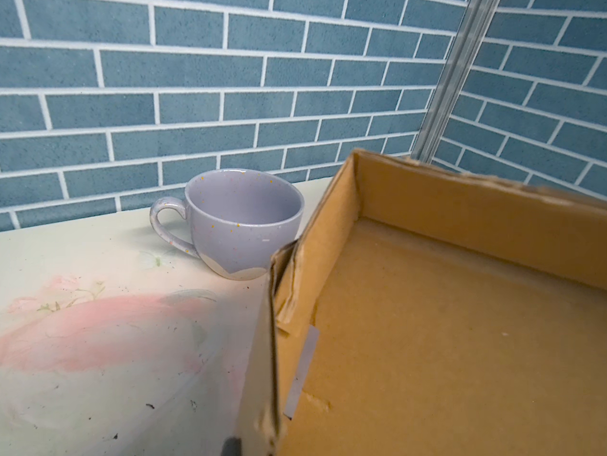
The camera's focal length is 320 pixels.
Question: Camera distance of point <400, 131>?
Answer: 76.3 cm

Question: Give the depth of point <142, 397> relative to the camera.
Answer: 20.2 cm

Question: Next, the distance between point <247, 74> and point <372, 347>.
Answer: 40.9 cm

Question: How far is point <400, 131> from point <142, 397>?
Answer: 70.7 cm

Question: Which one is more distant from the lens: point <301, 402> or point <247, 74>?
Answer: point <247, 74>

Question: How far off is point <73, 421> from point <301, 402>?
Answer: 15.4 cm

